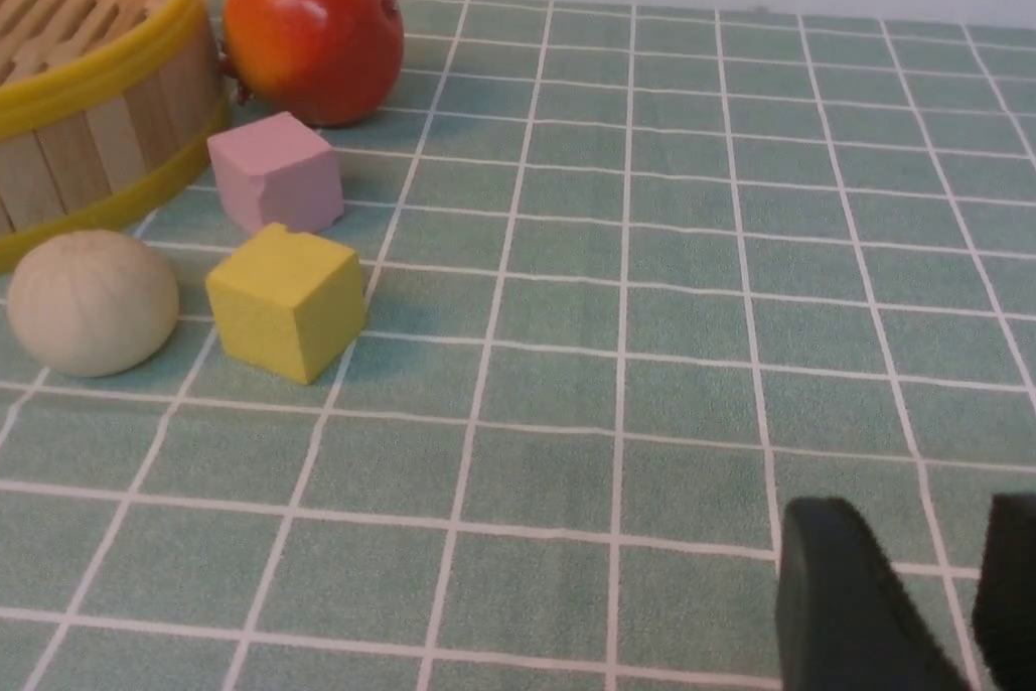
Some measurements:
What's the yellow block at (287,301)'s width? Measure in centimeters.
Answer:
5.4 centimeters
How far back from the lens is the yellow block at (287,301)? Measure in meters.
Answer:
0.286 meters
